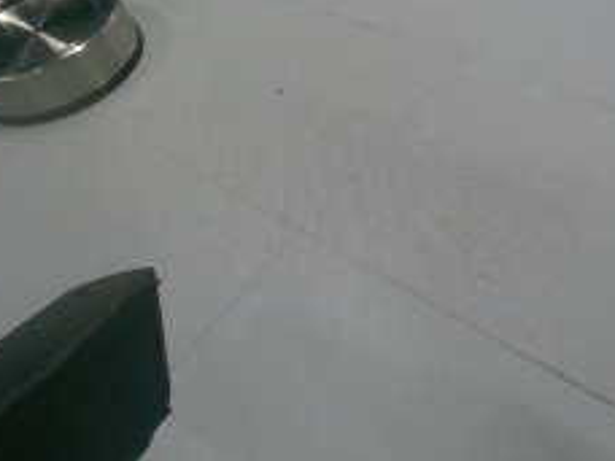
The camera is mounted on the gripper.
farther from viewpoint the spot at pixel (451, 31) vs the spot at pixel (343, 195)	The spot at pixel (451, 31)
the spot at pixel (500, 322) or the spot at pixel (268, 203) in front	The spot at pixel (500, 322)
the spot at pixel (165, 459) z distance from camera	15.5 centimeters
